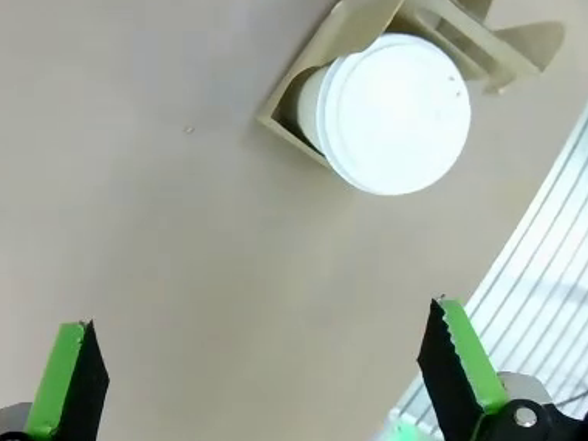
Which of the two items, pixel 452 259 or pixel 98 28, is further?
pixel 452 259

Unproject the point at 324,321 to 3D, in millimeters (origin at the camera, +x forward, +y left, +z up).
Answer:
(501, -28, -91)

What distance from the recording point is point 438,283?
20.25 inches

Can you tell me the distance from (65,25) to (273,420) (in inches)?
15.80

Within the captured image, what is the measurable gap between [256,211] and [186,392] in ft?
0.586

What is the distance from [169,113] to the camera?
0.448 metres

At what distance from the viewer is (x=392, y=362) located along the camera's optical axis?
1.707 feet

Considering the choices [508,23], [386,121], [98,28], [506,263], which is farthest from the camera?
[506,263]

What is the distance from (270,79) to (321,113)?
0.176 m

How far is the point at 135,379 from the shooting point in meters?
0.482

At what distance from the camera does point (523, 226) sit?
0.681 meters

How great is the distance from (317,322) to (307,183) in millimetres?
126

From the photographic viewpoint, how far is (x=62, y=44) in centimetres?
42.3

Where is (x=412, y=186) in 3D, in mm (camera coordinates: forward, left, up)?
(311, -67, 19)

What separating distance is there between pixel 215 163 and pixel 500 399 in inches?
15.09

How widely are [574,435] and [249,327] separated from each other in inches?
16.08

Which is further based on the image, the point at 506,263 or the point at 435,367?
the point at 506,263

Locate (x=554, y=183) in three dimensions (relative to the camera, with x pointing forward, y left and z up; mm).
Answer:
(680, -342, 44)

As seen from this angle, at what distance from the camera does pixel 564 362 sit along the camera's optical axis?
28.48 inches

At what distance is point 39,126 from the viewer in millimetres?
432

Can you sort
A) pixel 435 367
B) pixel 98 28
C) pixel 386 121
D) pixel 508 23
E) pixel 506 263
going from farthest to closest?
pixel 506 263 > pixel 508 23 > pixel 98 28 > pixel 386 121 > pixel 435 367

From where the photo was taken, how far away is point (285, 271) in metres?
0.487

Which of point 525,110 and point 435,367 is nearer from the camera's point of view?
point 435,367
